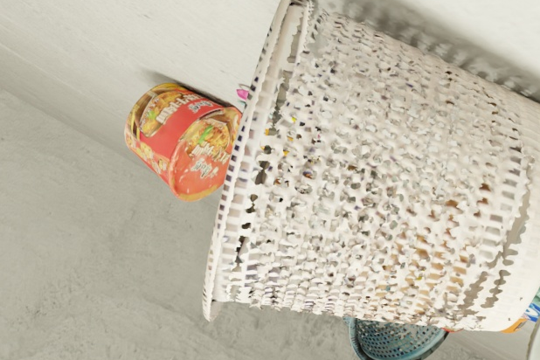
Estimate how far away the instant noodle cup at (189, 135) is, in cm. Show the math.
Edges: (126, 118), (229, 161)
True span across the view ≈ 14.7 cm
Apparent span = sqrt((229 - 126)^2 + (161 - 118)^2) = 112 px
Focal length ≈ 800 px
Distance = focal length * true span / apparent span = 800 * 14.7 / 112 = 105.0 cm
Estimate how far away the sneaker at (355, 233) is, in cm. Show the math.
Edges: (281, 226), (417, 234)
True span across the view ≈ 19.8 cm
Apparent span = sqrt((417 - 281)^2 + (234 - 226)^2) = 136 px
Distance = focal length * true span / apparent span = 800 * 19.8 / 136 = 116.5 cm
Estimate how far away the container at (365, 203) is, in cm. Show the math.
Edges: (301, 193), (413, 193)
True span across the view ≈ 13.0 cm
Apparent span = 413 - 301 = 112 px
Distance = focal length * true span / apparent span = 800 * 13.0 / 112 = 92.9 cm
